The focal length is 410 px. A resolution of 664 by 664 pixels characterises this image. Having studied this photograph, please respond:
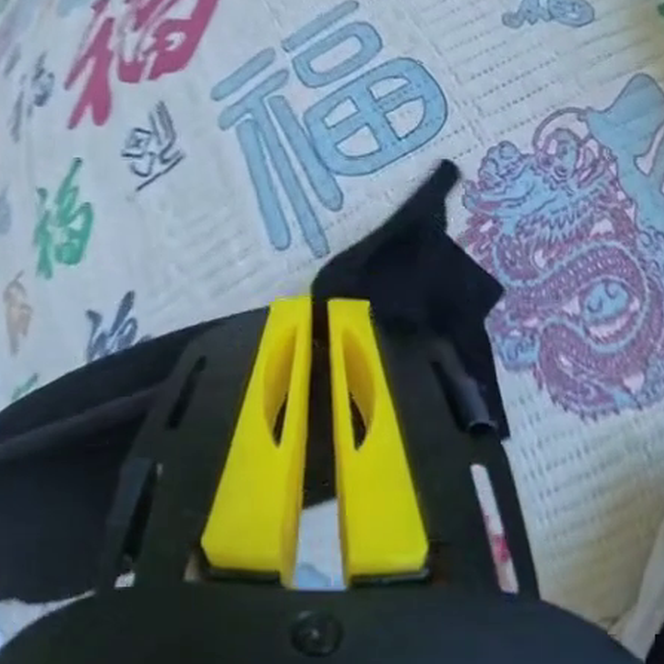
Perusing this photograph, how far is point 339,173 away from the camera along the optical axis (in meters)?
0.227

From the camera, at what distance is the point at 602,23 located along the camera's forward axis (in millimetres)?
170

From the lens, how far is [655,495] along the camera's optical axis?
0.546 ft

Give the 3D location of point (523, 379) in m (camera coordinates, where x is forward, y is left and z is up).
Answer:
(0.193, -0.094, -0.024)

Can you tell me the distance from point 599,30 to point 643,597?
309 millimetres

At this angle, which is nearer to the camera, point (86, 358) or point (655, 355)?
point (655, 355)

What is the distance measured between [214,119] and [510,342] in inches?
9.28

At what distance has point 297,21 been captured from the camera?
23.8 cm

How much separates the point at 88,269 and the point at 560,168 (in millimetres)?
339

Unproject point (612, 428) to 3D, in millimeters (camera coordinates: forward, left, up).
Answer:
(176, -138, -48)

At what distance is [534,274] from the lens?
0.624ft

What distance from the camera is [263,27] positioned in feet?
0.812

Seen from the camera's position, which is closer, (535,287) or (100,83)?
(535,287)

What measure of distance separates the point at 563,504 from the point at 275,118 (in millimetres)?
277

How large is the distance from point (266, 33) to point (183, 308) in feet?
0.660

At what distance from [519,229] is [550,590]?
7.59 inches

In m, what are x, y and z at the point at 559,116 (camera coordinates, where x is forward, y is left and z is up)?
(0.183, -0.120, 0.111)

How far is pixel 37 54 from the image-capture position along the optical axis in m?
0.371

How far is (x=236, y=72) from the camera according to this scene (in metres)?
0.254

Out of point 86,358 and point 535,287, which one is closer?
point 535,287

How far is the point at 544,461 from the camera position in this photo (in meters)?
0.189
